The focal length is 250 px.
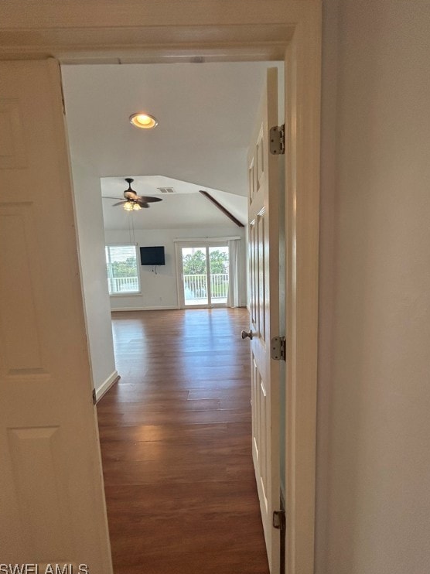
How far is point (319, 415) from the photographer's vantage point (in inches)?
33.9

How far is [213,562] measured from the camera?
3.90 ft

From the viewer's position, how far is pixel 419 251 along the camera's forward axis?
0.48 meters

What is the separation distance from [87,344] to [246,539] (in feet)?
4.38

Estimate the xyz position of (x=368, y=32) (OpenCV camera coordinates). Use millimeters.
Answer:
(375, -619, 609)

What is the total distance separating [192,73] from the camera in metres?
1.44

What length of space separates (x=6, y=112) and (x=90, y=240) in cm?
200

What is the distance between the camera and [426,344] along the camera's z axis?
0.48 meters

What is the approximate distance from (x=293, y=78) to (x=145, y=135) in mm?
1589

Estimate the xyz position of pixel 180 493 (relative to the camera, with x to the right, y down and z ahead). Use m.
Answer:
(-0.22, 1.32, 1.56)

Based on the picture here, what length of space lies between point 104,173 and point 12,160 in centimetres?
232

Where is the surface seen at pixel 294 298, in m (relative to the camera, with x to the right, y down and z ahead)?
(0.27, 0.04, 0.83)

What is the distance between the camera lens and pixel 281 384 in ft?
3.82

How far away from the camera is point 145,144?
2.13 metres

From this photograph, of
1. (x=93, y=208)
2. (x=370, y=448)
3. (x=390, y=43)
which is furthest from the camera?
(x=93, y=208)

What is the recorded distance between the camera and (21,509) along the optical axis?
998mm

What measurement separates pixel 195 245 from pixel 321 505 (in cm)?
723

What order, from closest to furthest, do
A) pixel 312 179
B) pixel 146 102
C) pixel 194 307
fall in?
pixel 312 179 < pixel 146 102 < pixel 194 307

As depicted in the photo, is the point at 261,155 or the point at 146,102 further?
the point at 146,102

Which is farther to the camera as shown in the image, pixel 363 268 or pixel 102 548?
pixel 102 548

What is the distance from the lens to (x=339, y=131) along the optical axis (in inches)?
28.8

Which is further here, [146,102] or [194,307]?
[194,307]

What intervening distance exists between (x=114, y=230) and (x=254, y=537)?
310 inches
